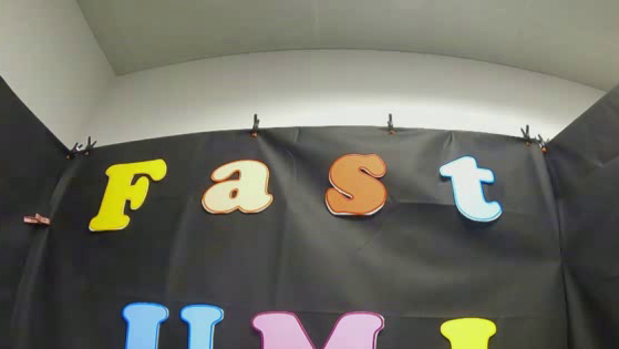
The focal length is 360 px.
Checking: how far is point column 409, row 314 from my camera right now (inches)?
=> 34 in
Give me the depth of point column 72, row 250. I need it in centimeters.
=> 114 cm
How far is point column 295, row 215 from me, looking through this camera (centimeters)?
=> 114 cm
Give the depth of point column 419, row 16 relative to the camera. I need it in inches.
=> 95 in
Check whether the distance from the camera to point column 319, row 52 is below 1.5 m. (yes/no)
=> No
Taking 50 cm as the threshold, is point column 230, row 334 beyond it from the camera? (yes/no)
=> Yes
